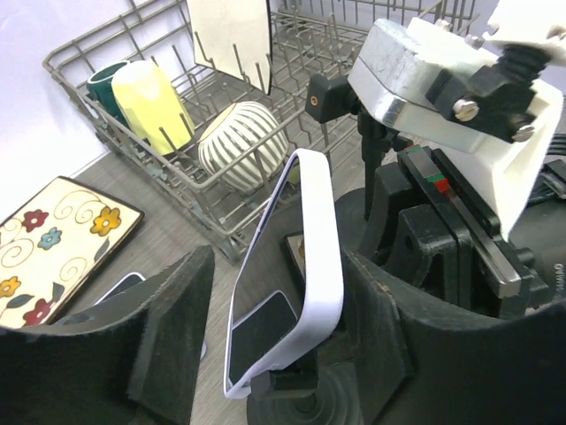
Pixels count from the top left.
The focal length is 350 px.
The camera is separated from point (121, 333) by 63 mm.
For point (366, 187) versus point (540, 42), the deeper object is point (366, 187).
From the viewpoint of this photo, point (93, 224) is 492 mm away.
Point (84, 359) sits 49 mm from the camera.
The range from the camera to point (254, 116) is 368 mm.
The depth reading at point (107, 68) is 530 mm.
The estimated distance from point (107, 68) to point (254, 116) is 314 mm.
